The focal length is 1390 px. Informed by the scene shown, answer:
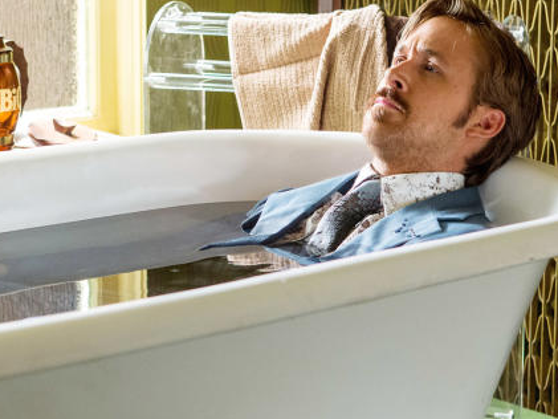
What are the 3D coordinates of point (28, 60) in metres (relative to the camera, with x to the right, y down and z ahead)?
(-0.59, -0.35, 3.28)

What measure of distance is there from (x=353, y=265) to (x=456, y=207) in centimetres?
64

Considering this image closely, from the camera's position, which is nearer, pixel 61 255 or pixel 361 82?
pixel 61 255

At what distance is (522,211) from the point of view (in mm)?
2026

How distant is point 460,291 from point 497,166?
52cm

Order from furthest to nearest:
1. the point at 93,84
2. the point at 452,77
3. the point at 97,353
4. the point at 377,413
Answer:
the point at 93,84 > the point at 452,77 > the point at 377,413 > the point at 97,353

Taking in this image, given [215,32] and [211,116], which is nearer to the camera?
[215,32]

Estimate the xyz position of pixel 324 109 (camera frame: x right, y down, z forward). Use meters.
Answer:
(0.08, -0.19, 2.61)

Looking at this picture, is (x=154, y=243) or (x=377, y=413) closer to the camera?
(x=377, y=413)

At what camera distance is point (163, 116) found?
2900 millimetres

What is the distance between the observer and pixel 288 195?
88.2 inches

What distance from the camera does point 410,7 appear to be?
3.18m

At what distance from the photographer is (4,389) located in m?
1.26

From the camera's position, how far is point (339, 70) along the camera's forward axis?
257cm

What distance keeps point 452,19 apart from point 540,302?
99cm

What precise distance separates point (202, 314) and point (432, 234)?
66 centimetres

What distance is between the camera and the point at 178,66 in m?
2.88

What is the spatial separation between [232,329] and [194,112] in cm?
161

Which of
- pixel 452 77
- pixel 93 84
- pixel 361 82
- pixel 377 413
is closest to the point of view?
pixel 377 413

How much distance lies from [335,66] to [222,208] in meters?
0.38

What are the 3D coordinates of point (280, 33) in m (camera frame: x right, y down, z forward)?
(0.00, -0.34, 2.67)

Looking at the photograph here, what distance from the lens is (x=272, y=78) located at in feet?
8.80

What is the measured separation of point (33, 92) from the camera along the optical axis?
3.28 meters
